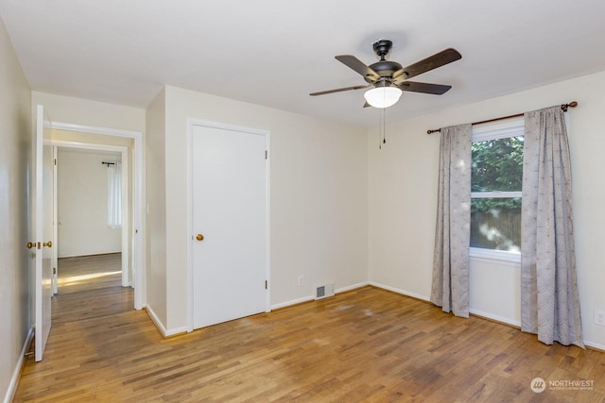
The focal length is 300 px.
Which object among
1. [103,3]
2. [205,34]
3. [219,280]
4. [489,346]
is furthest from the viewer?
[219,280]

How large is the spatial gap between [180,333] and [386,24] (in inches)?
122

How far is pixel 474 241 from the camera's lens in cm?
350

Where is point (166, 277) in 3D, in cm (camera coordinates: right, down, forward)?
(-130, 72, 291)

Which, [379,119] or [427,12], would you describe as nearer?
[427,12]

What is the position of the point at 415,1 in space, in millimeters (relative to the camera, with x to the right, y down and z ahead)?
(613, -1087, 1646)

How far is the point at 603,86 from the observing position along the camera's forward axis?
2.58m

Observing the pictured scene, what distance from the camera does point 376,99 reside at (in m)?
2.06

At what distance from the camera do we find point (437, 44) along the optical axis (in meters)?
2.11

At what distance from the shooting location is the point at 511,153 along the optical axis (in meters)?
3.20

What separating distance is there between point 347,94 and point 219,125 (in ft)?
4.47

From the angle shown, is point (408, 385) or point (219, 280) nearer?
point (408, 385)

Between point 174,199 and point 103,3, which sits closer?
point 103,3

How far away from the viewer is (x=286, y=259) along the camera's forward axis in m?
3.73

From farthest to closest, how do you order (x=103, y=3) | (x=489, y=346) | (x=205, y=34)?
(x=489, y=346) > (x=205, y=34) > (x=103, y=3)

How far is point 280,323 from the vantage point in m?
3.21

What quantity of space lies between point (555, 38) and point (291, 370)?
9.80 ft

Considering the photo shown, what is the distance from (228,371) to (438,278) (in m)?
2.58

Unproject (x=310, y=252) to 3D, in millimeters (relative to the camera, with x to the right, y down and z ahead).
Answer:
(105, 664, 3949)

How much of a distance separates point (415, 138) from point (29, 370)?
4472 mm

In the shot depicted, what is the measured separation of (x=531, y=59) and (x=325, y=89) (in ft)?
5.47

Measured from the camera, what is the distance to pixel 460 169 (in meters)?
3.40

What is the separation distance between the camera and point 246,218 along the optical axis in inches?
133
